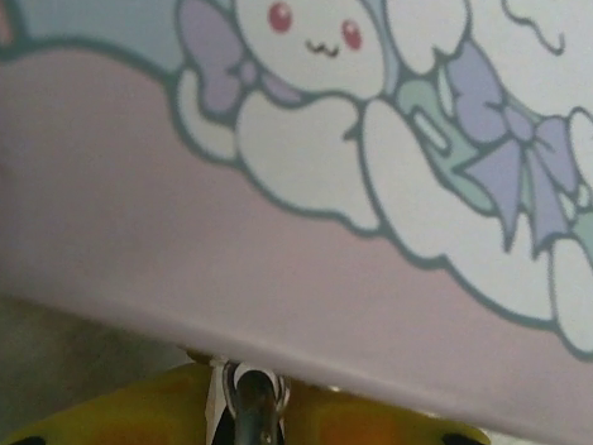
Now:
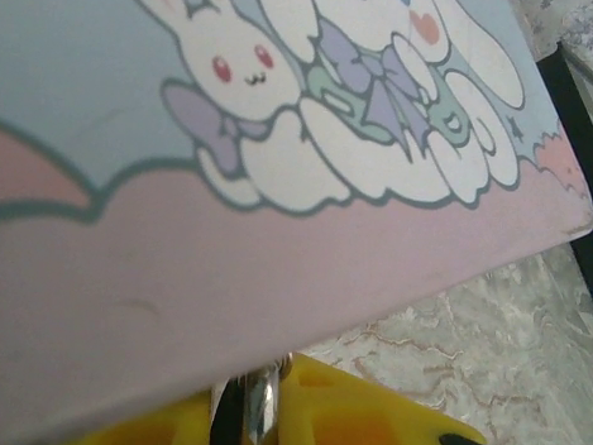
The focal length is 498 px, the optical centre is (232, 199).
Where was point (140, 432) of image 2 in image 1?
on the gripper
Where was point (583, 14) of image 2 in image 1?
out of view
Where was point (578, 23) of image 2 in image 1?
out of view
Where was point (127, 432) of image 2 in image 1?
on the gripper
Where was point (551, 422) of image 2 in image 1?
out of view
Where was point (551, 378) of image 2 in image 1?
out of view
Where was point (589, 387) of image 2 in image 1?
out of view
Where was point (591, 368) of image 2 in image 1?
out of view
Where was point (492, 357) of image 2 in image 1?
out of view
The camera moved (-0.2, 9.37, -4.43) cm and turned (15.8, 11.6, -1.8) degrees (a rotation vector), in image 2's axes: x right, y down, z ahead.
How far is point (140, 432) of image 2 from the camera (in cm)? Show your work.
Same point in image 1: it moves with the camera, so can't triangulate
Depth ~ 6.6 cm
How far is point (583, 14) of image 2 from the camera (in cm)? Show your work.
Same point in image 1: out of view, so can't triangulate
Depth ~ 58.7 cm
